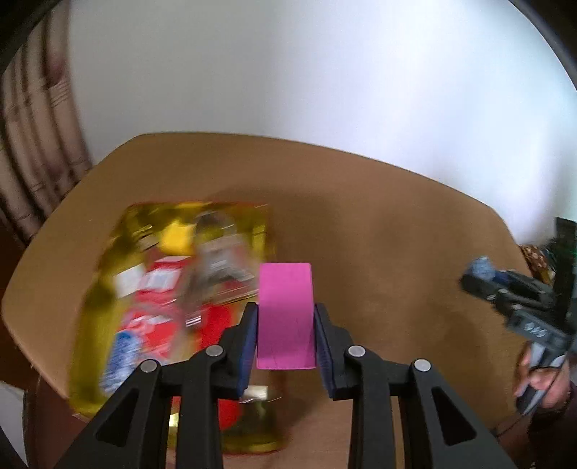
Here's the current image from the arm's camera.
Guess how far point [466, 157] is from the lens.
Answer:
400 millimeters
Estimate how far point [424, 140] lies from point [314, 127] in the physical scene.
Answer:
269 millimeters
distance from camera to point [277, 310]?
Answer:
108 millimeters
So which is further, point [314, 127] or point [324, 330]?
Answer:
point [314, 127]
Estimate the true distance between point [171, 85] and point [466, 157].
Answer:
762 millimeters
